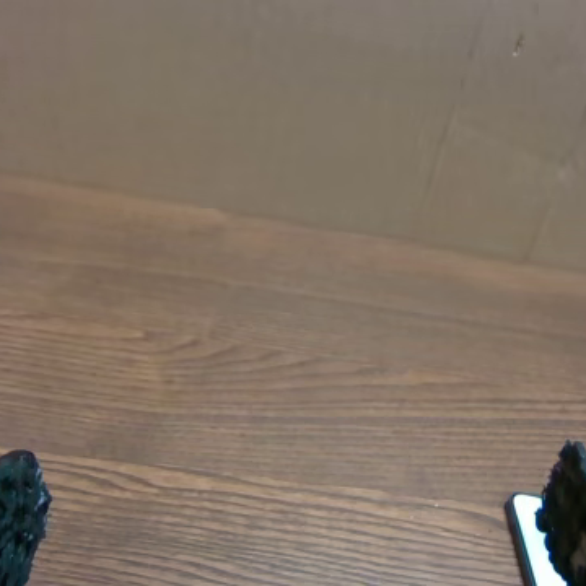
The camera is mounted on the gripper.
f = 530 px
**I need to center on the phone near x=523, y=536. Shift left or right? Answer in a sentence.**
The phone near x=523, y=536 is positioned to the gripper's right.

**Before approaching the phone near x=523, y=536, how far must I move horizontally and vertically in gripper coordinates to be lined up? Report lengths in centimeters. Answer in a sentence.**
To line the gripper up with the phone near x=523, y=536 in its own frame, it should move 12.0 centimeters to the right and 17.4 centimeters down.

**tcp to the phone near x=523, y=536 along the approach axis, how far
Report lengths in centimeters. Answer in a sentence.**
Projected onto the approach axis, the distance from the fingertips to the phone near x=523, y=536 comes to 13.0 centimeters.

